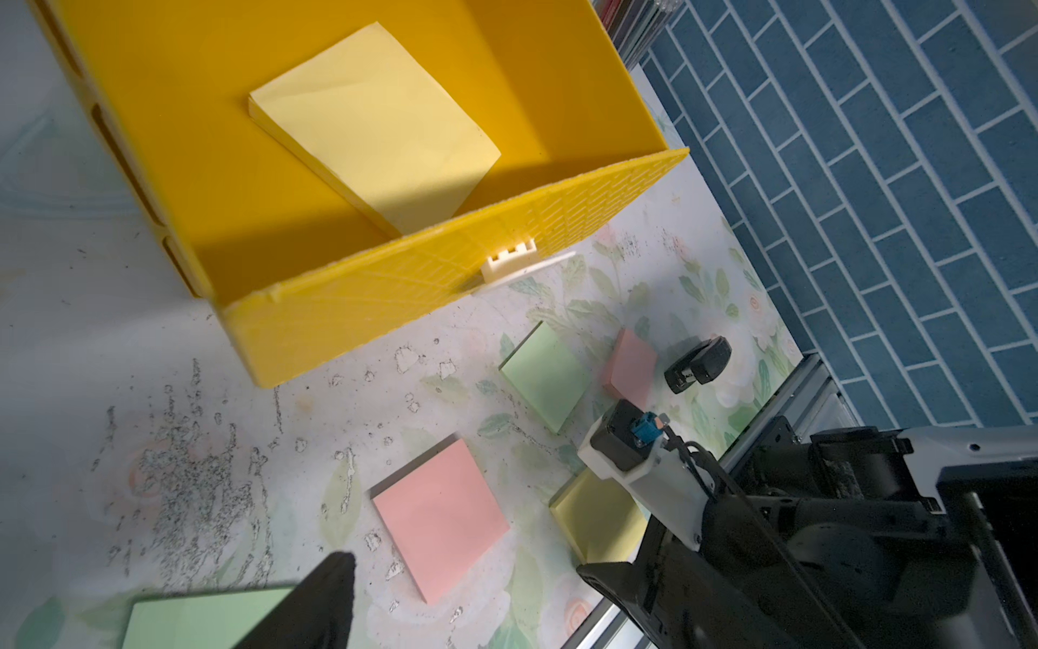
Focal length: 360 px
Query: Give your best guess for how wide the green note at (x=542, y=368) is. No need to be exact.
Result: 3 inches
Query: Let me know the depth of the green note at (x=542, y=368). No need to be exact.
Result: 14 inches
